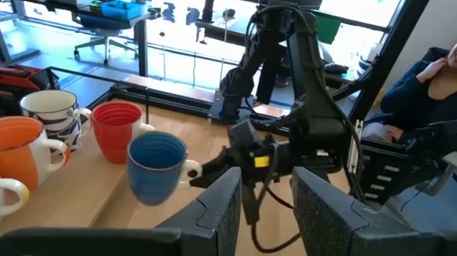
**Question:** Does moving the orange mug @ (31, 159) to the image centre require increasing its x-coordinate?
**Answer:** Yes.

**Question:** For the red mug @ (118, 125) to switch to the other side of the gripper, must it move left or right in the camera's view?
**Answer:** Right.

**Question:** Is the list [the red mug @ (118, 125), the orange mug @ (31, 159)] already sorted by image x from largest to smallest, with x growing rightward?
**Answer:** Yes.

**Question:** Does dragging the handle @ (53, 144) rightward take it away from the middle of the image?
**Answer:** No.

